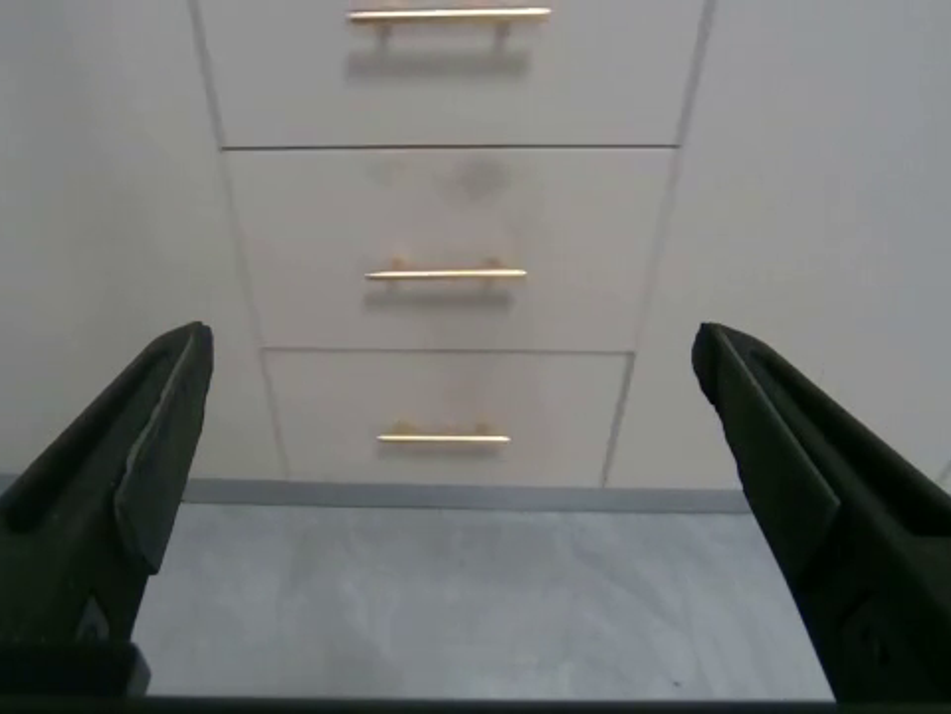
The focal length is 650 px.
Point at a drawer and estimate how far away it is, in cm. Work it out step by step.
Location: (567, 80)
Opposite edges: (211, 73), (688, 73)
Apparent span = 688 − 211 = 477 px
Real span ≈ 39.9 cm
Depth = focal length × real span ÷ apparent span = 650 × 39.9 ÷ 477 = 54.4 cm
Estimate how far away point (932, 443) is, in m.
0.79
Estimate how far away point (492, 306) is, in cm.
68.2
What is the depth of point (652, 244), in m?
0.63
